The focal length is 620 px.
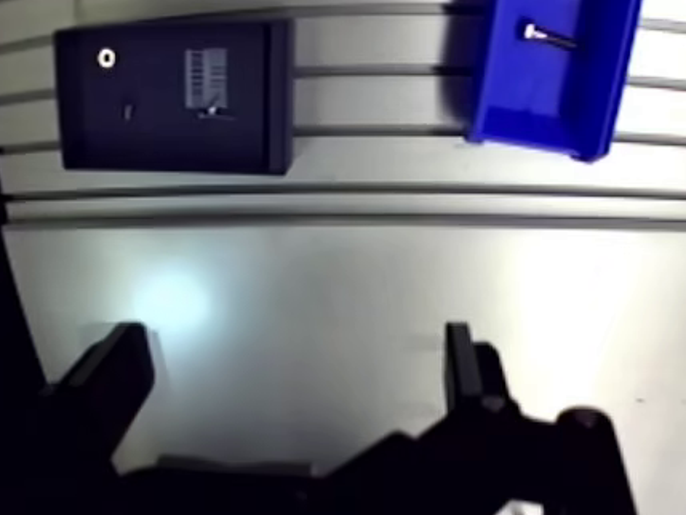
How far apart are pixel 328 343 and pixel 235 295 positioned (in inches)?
3.85

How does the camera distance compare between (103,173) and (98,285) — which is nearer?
(103,173)

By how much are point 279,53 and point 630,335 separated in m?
0.407

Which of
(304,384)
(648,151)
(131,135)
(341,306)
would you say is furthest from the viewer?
(304,384)

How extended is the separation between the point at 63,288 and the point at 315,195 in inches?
11.19

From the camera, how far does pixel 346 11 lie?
46.4 centimetres

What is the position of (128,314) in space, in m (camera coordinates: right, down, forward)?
(-0.215, 0.056, 0.587)

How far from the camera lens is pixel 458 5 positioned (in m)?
0.451

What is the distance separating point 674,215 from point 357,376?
0.336 m

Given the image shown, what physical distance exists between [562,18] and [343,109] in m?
0.193

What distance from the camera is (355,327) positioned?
0.565m

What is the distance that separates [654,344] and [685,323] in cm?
3.7

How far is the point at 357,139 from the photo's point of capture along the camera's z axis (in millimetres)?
502

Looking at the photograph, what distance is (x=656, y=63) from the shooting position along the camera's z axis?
0.441m

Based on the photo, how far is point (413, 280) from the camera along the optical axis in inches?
21.20

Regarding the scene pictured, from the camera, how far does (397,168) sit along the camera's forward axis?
1.664ft

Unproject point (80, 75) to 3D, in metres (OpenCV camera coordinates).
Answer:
(-0.236, -0.160, 0.494)

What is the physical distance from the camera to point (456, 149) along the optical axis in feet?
1.621

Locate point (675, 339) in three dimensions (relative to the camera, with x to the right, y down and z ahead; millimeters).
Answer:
(325, 81, 535)

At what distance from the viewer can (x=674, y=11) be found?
0.420 meters

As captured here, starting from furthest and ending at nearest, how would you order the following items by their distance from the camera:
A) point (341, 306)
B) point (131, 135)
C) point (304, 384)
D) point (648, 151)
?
point (304, 384), point (341, 306), point (131, 135), point (648, 151)

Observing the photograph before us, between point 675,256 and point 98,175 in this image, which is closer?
point 675,256
